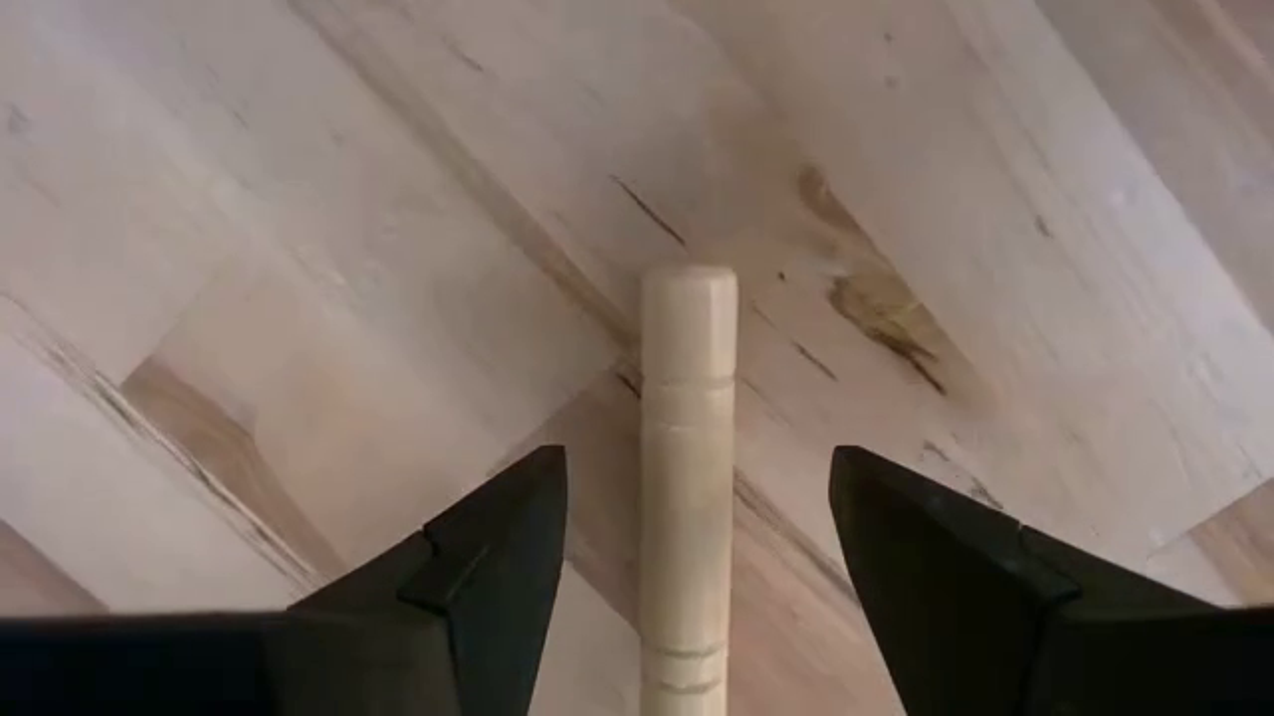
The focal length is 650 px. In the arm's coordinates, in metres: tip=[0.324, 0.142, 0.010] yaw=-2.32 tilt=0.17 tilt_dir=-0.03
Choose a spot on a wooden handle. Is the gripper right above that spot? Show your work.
Wooden handle: pixel (687, 291)
Going straight down, the gripper lands at: (712, 463)
Gap right in the picture ~ -0.005 m
Gap up in the picture ~ 0.028 m
Picture right, in the arm's axes = (cos(yaw), sin(yaw)) = (cos(-2.32), sin(-2.32)) = (-0.681, -0.732)
Picture up, in the arm's axes = (-sin(yaw), cos(yaw)) = (0.732, -0.681)
Move = gap right * picture right + gap up * picture up = -0.005 * (-0.681, -0.732) + 0.028 * (0.732, -0.681) = (0.024, -0.015) m
New position = tip + move = (0.324, 0.142) + (0.024, -0.015) = (0.348, 0.127) m
Length of the move = sqrt(0.024**2 + (-0.015)**2) = 0.028 m
Lined up (within 0.02 m)? 0.028 >= 0.02, so no
